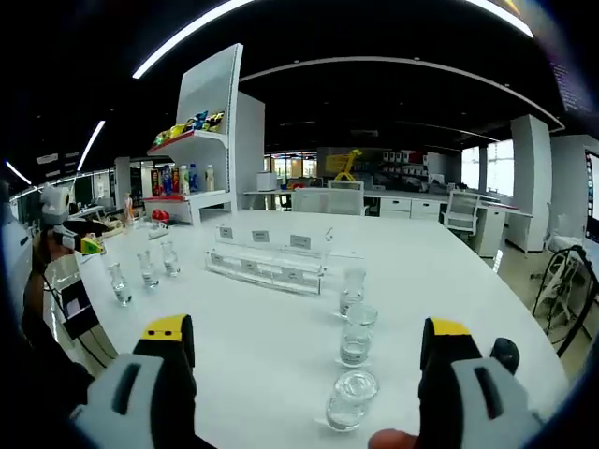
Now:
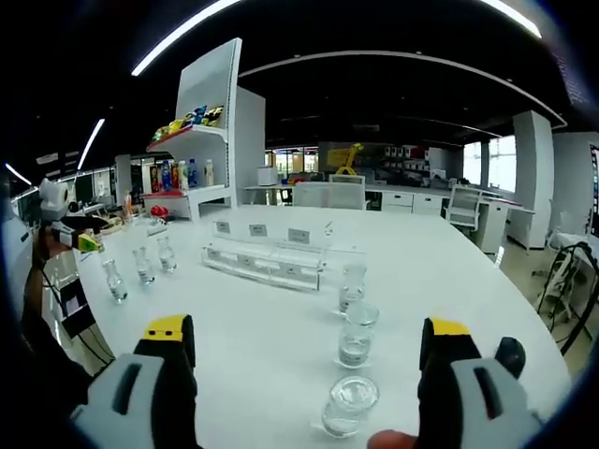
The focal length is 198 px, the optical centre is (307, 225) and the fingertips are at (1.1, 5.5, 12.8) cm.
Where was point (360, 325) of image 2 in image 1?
[360, 326]
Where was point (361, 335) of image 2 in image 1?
[361, 335]
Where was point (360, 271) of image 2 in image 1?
[360, 276]
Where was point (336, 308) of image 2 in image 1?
[337, 310]
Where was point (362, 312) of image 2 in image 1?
[361, 314]
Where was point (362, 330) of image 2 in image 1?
[362, 330]
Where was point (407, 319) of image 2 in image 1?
[406, 320]
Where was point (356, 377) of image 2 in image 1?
[358, 372]
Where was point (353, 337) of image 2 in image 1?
[353, 337]
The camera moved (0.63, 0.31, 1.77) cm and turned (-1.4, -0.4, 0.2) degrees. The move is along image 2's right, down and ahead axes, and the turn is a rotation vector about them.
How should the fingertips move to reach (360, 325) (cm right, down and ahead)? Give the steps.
Match in image 1: (360, 326)
Lens distortion: too large to triangulate
Estimated depth ≈ 18.5 cm
Right of the camera ≈ 5.7 cm
Down from the camera ≈ 10.7 cm
From the fingertips = (right, down, depth) - fingertips = (5.7, 10.7, 18.5) - (1.1, 5.5, 12.8) = (4.6, 5.2, 5.7) cm
Between the fingers? no
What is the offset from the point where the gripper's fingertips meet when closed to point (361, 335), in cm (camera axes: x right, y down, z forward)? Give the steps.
Match in image 1: (361, 335)
Lens distortion: too large to triangulate
Estimated depth ≈ 19.0 cm
Right of the camera ≈ 6.1 cm
Down from the camera ≈ 12.3 cm
From the fingertips = (right, down, depth) - fingertips = (6.1, 12.3, 19.0) - (1.1, 5.5, 12.8) = (5.0, 6.8, 6.2) cm
Between the fingers? no
